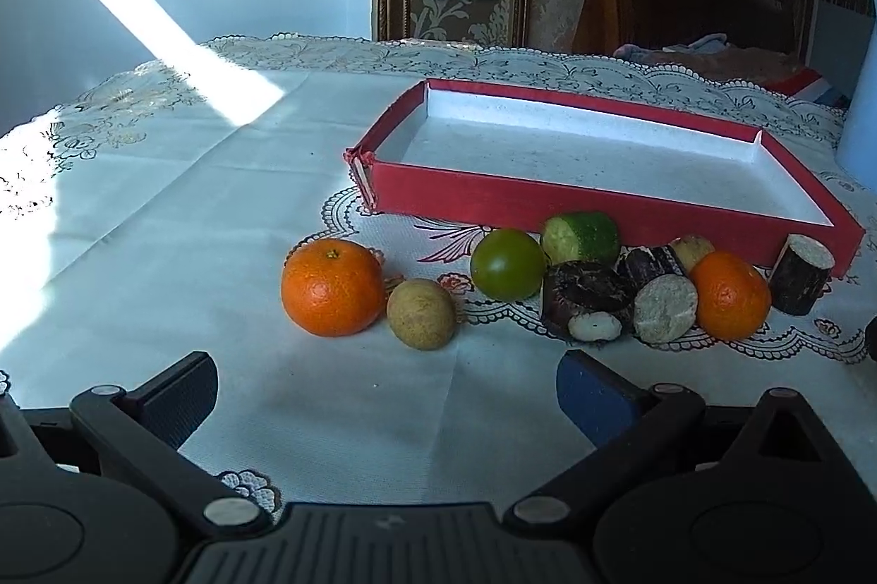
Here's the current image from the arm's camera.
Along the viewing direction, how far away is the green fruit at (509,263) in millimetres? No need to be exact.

224

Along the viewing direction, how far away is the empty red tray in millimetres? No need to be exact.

270

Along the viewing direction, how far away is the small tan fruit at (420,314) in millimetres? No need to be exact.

199

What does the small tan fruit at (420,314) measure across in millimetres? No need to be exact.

27

